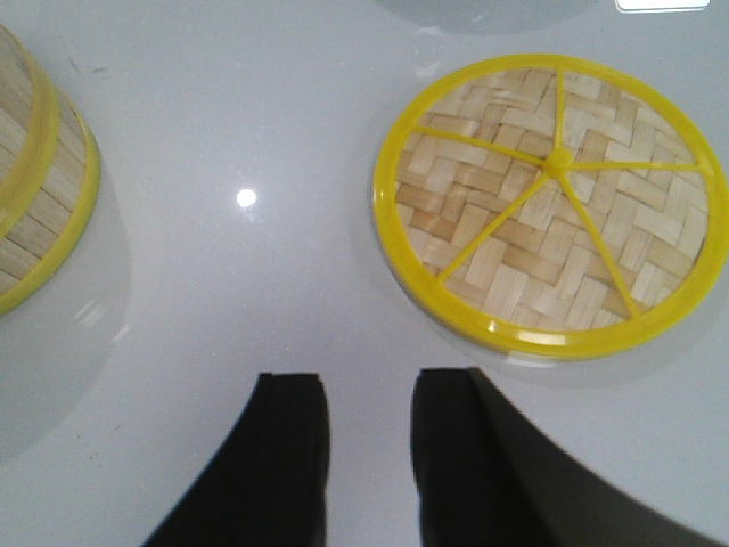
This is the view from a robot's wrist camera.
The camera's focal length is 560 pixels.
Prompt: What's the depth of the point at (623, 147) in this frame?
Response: 13.9 inches

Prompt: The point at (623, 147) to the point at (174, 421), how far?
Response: 12.6 inches

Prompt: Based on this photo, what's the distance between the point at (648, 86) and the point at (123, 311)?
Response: 15.1 inches

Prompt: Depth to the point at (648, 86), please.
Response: 15.2 inches

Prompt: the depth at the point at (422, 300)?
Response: 13.3 inches

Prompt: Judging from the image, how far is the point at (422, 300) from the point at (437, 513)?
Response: 10.2 inches

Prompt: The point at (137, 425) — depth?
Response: 13.2 inches

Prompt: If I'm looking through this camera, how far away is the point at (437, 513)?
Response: 3.2 inches

